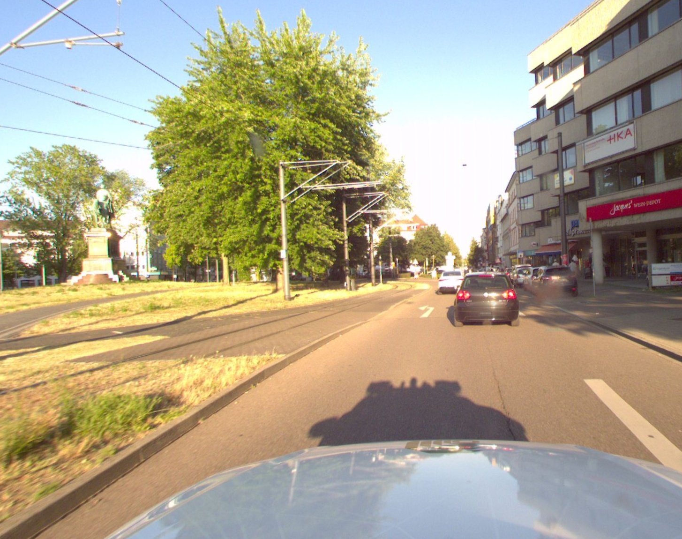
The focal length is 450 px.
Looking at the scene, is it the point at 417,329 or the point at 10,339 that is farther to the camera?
the point at 10,339

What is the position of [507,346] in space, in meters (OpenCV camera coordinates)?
(3.35, 1.53, 8.66)

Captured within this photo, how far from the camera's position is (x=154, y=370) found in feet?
27.2

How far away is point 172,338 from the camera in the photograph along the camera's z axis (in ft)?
40.8

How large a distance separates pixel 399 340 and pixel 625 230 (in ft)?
85.9

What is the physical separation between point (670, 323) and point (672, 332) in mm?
1344

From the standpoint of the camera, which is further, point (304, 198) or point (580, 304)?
point (304, 198)

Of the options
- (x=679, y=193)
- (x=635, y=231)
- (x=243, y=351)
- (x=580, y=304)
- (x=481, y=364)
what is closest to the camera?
(x=481, y=364)

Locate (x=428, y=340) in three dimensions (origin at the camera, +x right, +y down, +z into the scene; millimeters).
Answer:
(2010, 1578, 10093)

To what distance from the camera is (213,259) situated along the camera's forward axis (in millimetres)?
42248

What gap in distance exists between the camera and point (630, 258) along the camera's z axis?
3604 centimetres

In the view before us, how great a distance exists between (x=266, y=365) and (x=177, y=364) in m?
1.89

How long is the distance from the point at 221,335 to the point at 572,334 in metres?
8.69

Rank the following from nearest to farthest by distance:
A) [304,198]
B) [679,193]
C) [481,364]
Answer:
[481,364] → [679,193] → [304,198]

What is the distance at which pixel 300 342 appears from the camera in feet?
32.5

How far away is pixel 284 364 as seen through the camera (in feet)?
26.3

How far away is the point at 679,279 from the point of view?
18.3 metres

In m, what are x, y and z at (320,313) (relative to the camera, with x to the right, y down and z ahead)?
(-0.61, 1.65, 17.89)

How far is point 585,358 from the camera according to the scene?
682cm

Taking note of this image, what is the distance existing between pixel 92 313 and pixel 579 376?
19023 millimetres

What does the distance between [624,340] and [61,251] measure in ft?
279

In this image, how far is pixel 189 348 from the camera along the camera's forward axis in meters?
10.7

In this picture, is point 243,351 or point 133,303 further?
point 133,303
